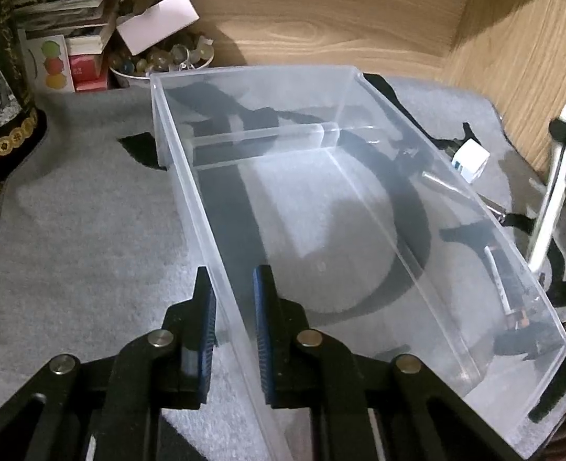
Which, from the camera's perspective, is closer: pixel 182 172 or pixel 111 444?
pixel 111 444

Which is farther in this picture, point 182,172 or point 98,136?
point 98,136

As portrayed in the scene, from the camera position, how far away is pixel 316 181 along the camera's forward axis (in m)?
0.254

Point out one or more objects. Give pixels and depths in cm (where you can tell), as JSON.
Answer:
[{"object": "grey mat", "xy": [87, 223], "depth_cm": 18.5}, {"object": "white plug adapter", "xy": [471, 160], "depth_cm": 28.4}, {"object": "clear plastic bin", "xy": [339, 190]}]

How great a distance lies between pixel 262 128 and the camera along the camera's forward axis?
24.3cm

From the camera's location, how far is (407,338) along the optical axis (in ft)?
0.614

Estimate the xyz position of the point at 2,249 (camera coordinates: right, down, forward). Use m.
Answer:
(-0.182, 0.019, 0.153)

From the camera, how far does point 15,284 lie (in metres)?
0.146

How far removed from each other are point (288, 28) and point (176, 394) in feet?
1.317

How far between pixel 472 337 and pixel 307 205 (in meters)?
0.160

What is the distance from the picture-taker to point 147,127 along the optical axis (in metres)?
0.242

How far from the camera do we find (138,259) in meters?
0.181

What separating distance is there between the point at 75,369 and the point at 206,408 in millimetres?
100

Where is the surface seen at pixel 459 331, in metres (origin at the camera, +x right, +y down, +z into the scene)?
(0.126, 0.073, 0.196)

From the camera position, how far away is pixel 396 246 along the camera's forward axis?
231mm

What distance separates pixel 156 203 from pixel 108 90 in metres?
0.117

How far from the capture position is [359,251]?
22.1 centimetres

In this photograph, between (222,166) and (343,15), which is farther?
(343,15)
